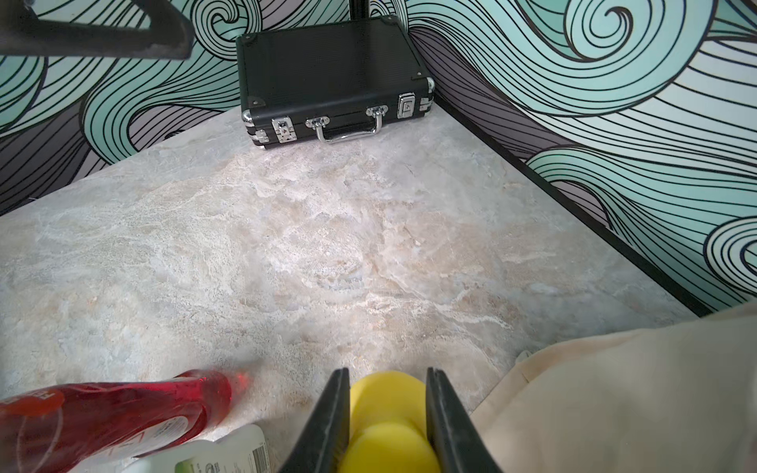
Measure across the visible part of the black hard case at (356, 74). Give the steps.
Actual size: about 29.4 cm
Opposite edges: (240, 92), (424, 65)
Size in the image = sqrt((424 - 240)^2 + (92 - 65)^2) = 186 px
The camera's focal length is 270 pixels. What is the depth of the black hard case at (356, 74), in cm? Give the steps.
Depth = focal length * actual size / size in the image = 270 * 29.4 / 186 = 42.7 cm
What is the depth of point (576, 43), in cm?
33.1
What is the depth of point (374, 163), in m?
0.432
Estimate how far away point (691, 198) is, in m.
0.320
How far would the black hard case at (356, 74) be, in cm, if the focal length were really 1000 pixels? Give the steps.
Depth = focal length * actual size / size in the image = 1000 * 29.4 / 186 = 158.1 cm
